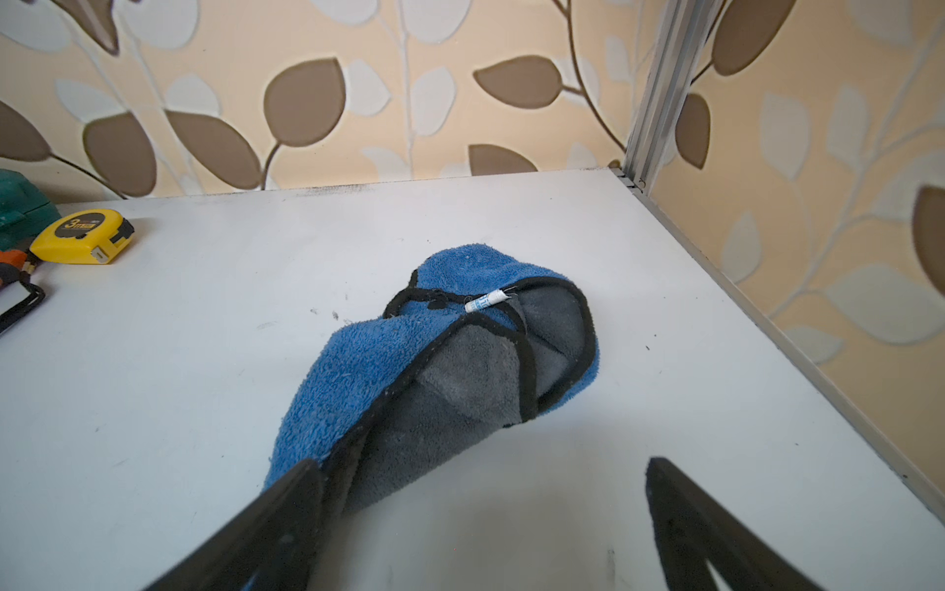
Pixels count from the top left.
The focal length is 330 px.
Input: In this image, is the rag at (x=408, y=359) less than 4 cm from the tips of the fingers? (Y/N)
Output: N.
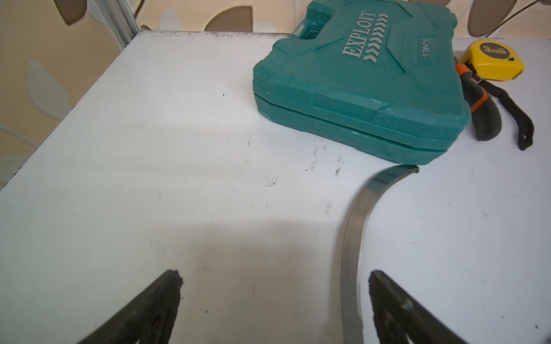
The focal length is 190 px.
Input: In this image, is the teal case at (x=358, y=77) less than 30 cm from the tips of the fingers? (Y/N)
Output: Y.
